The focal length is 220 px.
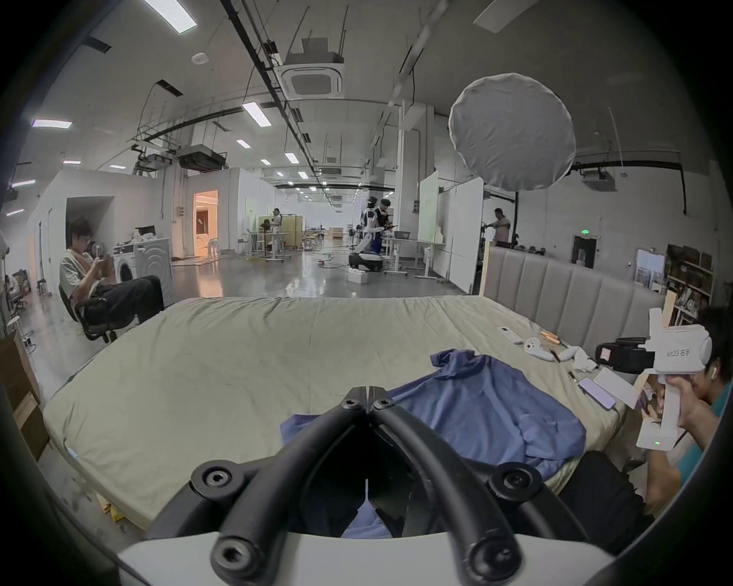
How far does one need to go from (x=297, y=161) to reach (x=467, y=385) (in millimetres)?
8216

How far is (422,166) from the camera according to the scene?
5.567 meters

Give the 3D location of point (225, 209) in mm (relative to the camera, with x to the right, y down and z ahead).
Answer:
(-4536, -2730, 5712)

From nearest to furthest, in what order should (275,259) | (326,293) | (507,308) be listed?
(507,308) < (326,293) < (275,259)

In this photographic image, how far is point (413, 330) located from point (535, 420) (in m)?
0.564

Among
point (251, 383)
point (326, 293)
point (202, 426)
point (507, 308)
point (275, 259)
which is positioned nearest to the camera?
point (202, 426)

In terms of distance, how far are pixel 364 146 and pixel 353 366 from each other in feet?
27.465

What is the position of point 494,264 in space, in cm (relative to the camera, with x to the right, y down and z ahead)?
(81.5, -18.8, 123.1)

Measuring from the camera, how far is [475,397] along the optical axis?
18.85 inches

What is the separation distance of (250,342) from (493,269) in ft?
4.534

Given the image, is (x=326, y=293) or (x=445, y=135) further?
(x=445, y=135)

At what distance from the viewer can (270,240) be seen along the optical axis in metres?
5.885

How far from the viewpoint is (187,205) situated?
5.280 m

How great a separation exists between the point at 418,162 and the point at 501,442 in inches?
267.05

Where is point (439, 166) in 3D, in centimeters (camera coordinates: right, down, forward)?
(229.0, -400.3, 583.2)

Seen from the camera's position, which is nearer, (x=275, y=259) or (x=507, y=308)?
(x=507, y=308)

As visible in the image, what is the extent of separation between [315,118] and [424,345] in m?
8.197

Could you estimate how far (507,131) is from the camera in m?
0.888

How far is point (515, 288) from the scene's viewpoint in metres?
1.053

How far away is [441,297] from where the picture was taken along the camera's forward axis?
1.301 m

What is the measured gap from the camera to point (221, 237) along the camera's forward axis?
232.18 inches

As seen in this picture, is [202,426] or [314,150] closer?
[202,426]

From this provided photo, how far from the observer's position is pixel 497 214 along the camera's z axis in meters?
4.272
